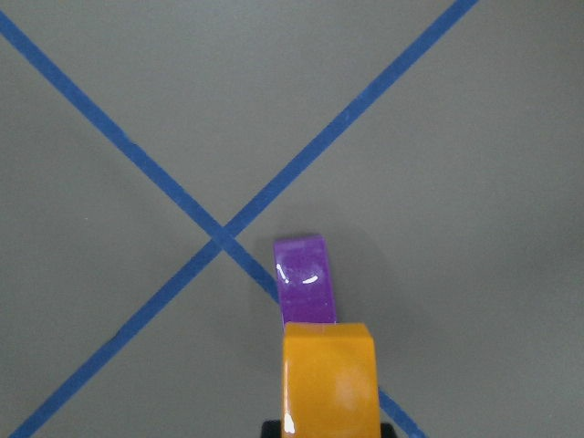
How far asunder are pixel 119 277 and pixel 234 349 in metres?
0.09

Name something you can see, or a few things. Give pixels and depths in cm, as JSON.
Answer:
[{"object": "orange block", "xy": [329, 379], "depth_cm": 14.0}, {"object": "purple block", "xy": [305, 283], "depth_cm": 24.5}]

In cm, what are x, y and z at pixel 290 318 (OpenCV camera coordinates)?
(-0.1, 5.8, 24.4)

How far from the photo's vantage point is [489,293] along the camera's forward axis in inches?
10.83

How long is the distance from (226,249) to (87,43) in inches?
5.97

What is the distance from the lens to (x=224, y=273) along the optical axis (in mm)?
270

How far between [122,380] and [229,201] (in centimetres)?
13.6

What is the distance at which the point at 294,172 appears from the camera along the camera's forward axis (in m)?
0.27

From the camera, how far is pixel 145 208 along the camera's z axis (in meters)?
0.27

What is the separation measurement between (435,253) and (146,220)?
0.609 feet

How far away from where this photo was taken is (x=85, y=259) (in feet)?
0.88

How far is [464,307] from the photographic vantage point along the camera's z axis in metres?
0.28

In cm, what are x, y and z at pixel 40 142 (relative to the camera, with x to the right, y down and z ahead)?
(-15.6, -4.6, 26.0)

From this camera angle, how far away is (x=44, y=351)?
0.27 m

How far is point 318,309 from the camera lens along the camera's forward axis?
24.3cm
